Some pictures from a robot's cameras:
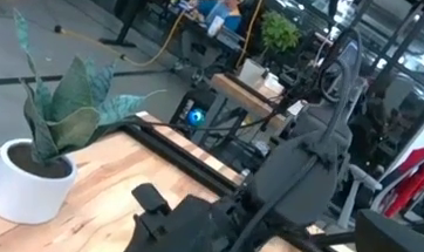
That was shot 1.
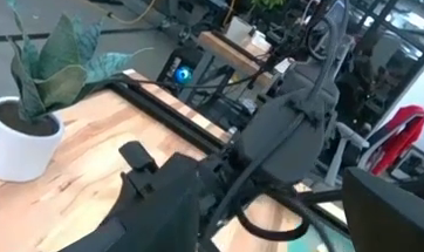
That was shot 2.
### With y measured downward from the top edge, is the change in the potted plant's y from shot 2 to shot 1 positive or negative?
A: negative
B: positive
B

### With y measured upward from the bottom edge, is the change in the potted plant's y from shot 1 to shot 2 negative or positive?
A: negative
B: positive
B

